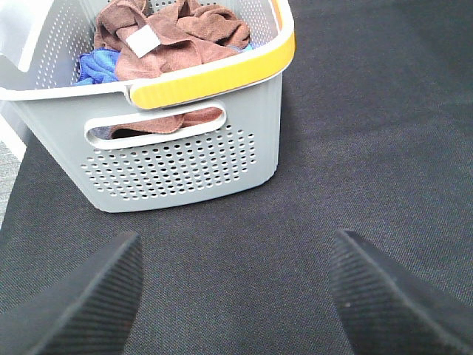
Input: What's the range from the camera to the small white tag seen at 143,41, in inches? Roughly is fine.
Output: 18 in.
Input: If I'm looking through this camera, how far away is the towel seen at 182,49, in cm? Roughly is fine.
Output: 46 cm.
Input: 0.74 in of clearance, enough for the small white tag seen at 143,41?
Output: Nope.
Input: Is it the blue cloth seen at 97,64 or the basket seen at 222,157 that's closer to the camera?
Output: The basket.
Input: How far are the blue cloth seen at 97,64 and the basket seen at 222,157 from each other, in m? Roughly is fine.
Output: 0.24 m.
